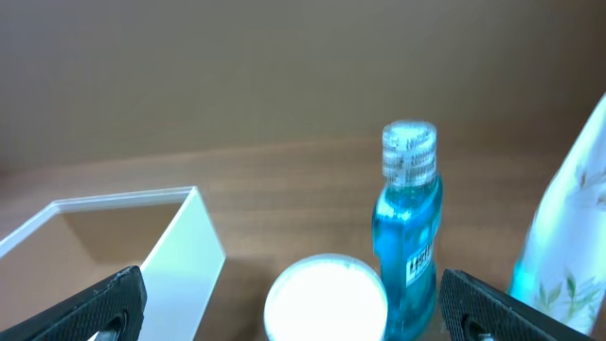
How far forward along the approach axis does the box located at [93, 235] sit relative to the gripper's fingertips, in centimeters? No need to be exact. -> 23 centimeters
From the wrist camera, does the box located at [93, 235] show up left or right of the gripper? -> Left
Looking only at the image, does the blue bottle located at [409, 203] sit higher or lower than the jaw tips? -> Higher
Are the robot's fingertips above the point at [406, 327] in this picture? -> Yes
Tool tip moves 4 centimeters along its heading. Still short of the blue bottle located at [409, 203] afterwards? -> Yes
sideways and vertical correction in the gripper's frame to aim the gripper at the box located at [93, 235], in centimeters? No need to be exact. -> 25 centimeters to the left; 15 centimeters down
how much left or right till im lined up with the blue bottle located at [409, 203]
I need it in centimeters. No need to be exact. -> 7 centimeters to the right
